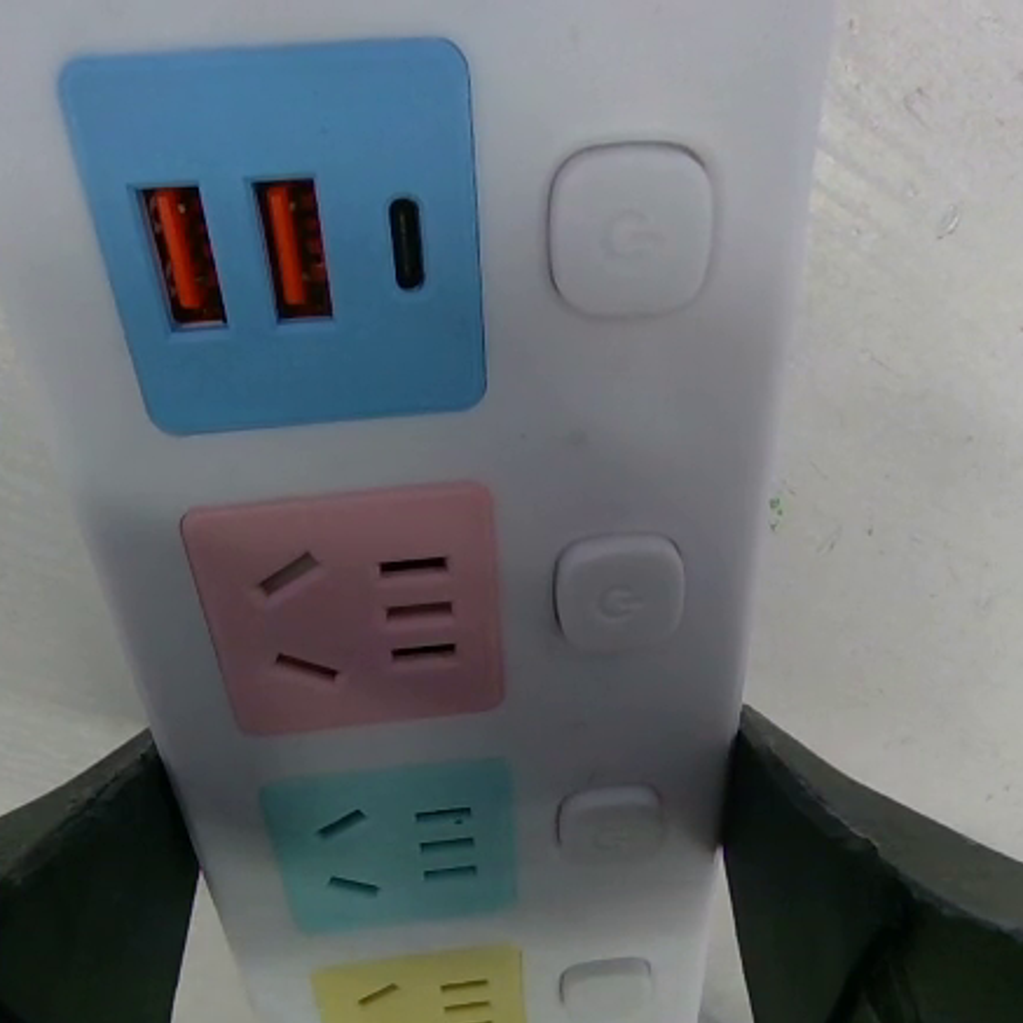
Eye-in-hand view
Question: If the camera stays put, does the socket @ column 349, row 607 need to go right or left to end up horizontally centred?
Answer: right

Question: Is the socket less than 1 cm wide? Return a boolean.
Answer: False

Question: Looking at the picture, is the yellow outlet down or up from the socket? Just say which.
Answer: down

